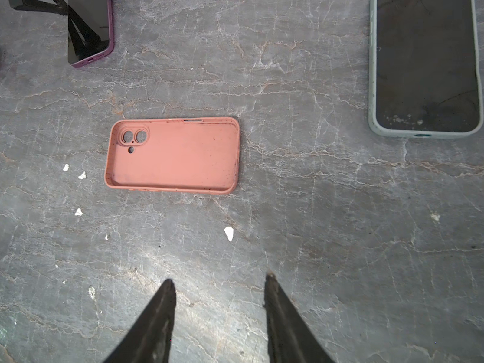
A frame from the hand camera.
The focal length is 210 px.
- For someone facing the lens head-on, which arm, right or left, could reach the pale green case at (426, 69) without crossing their body?
a) left
b) right
- a
- To nudge the phone at (103, 28) with the gripper, which way should the gripper head, right or left, from the camera's view?
a) left
b) right
- a
- In a sideways sweep starting at the far right edge of the camera view, does the gripper line up with the phone at (103, 28) before or after its current spot?
a) after
b) before
- a
